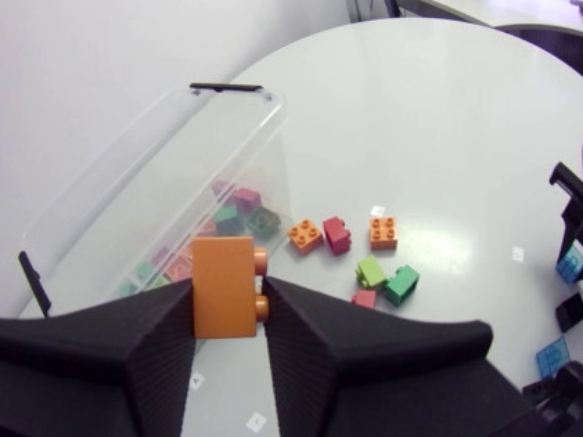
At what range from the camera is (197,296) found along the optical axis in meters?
0.095

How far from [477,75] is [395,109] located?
0.773 feet

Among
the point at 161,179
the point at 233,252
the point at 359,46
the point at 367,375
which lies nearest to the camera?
the point at 367,375

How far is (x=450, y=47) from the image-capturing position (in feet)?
1.992

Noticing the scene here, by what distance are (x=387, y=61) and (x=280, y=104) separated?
48.3 cm

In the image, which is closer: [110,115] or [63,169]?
[63,169]

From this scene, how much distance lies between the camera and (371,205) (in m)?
0.399

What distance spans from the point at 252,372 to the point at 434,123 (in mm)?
446

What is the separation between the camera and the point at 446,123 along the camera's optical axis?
458 millimetres

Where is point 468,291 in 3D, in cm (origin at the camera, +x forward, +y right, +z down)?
(29.9, 19.7, 8.0)

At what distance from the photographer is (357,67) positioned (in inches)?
24.55

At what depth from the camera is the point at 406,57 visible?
0.612 m

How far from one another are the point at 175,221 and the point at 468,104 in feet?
1.723

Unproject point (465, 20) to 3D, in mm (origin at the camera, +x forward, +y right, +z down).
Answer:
(783, 630, -635)

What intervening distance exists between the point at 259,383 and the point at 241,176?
0.685 feet

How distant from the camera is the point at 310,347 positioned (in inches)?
2.23

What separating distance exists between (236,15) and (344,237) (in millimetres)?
674

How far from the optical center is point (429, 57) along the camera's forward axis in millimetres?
595

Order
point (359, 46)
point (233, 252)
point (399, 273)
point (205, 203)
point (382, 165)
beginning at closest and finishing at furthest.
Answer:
point (233, 252)
point (205, 203)
point (399, 273)
point (382, 165)
point (359, 46)

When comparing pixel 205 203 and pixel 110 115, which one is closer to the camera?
pixel 205 203

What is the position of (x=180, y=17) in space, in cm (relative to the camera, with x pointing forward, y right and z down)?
(55.5, -22.5, -44.5)

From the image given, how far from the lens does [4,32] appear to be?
26.5 centimetres
